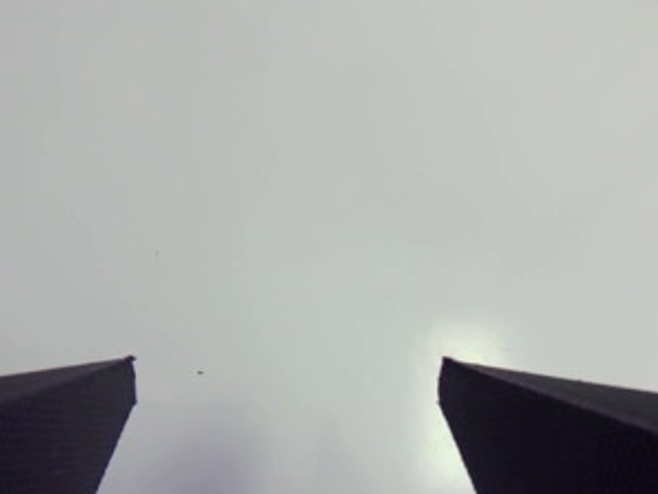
1. How far away from the viewer does pixel (162, 116) sit?
[A] 25.1 cm [B] 13.1 cm
A
2. How far away from the viewer does pixel (25, 265) sit?
[A] 20.7 cm [B] 39.6 cm [C] 75.7 cm
A
3. How far away from the viewer does pixel (68, 151) sit?
[A] 77.2 cm [B] 139.7 cm [C] 42.6 cm [D] 23.6 cm
D
4. How far away from the viewer does pixel (525, 492) sit?
[A] 7.6 cm [B] 12.6 cm
A
